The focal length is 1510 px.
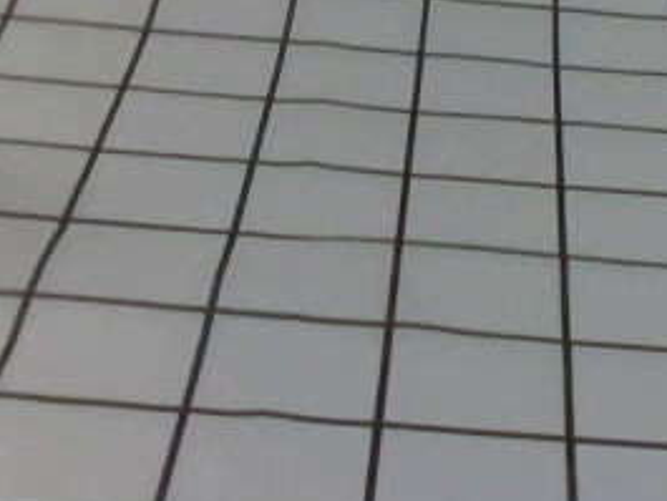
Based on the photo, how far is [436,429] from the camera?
39.1cm

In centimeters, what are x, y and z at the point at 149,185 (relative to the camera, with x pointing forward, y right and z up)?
(47.8, -5.7, 2.0)

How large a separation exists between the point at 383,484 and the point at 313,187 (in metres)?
0.134

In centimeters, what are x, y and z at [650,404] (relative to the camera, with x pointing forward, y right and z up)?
(40.3, 8.6, -4.2)

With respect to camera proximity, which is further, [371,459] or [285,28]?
[285,28]

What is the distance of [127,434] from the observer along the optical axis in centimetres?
38.6

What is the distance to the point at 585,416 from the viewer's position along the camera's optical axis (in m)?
0.398

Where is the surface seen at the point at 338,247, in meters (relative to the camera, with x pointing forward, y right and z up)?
(0.455, 0.001, 0.001)

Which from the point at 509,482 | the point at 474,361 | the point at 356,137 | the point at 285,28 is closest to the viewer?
the point at 509,482

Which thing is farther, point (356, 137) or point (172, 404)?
point (356, 137)

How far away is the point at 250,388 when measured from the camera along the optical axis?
0.402 meters

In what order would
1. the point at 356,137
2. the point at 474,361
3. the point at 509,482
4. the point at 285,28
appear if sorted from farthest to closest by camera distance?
1. the point at 285,28
2. the point at 356,137
3. the point at 474,361
4. the point at 509,482

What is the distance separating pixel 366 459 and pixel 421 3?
254mm

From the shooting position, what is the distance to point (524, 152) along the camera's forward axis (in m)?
0.504

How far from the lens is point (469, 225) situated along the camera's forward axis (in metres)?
0.468

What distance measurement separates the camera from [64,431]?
1.268ft

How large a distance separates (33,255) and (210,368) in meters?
0.072

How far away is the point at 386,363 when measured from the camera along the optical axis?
41.3 cm

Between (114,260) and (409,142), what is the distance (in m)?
0.115

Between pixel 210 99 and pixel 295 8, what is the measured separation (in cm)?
7.4

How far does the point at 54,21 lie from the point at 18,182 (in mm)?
104

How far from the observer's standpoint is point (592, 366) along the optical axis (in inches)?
16.34
